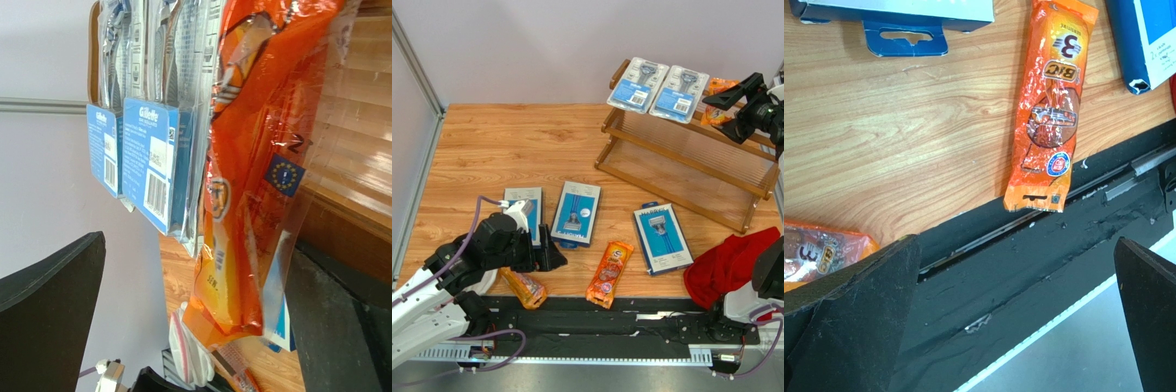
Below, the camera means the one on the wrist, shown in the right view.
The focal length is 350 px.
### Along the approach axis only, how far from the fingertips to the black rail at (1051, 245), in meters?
0.115

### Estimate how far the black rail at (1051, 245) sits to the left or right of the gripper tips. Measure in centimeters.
right 3.2

